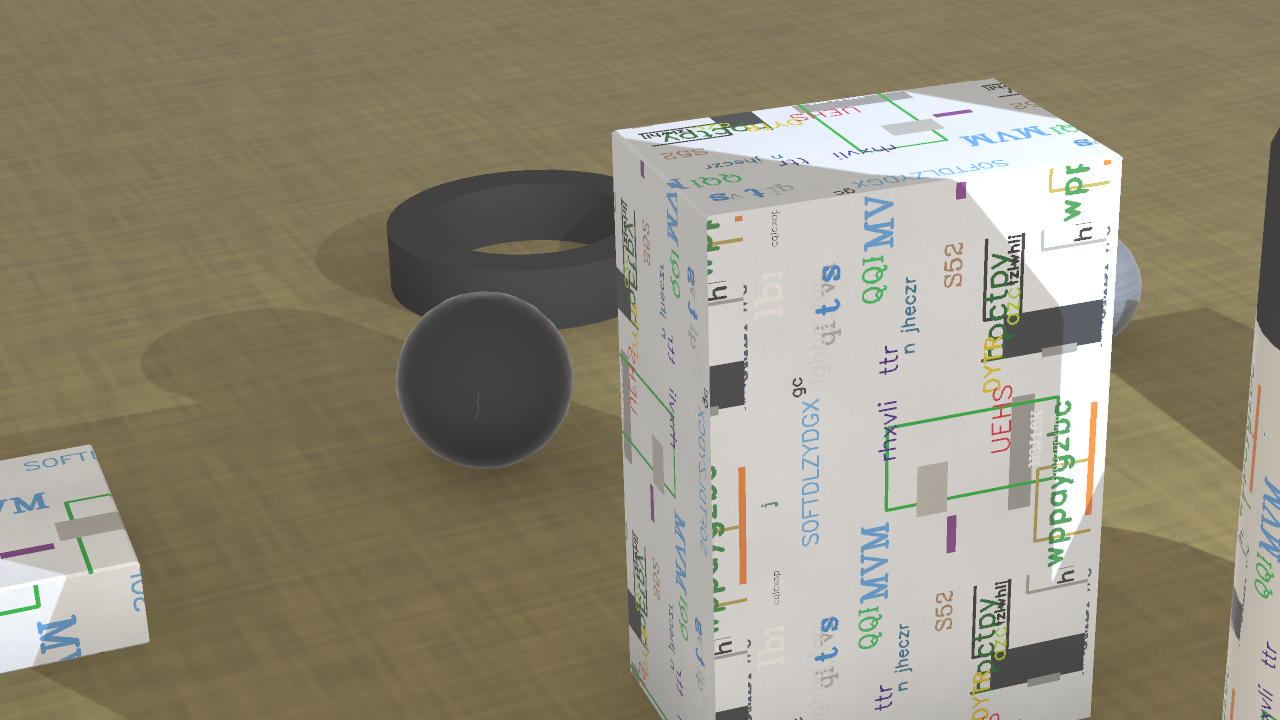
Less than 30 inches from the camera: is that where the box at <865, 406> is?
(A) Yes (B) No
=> (A) Yes
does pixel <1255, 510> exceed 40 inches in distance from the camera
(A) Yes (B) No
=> (B) No
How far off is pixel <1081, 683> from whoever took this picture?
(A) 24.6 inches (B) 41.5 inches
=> (A) 24.6 inches
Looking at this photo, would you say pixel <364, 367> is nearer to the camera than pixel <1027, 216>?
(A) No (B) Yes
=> (A) No
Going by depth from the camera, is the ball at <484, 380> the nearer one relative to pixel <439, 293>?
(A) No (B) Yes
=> (B) Yes
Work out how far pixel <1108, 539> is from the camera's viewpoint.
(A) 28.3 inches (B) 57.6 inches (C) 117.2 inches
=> (A) 28.3 inches
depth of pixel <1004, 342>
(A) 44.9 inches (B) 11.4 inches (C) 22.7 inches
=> (C) 22.7 inches
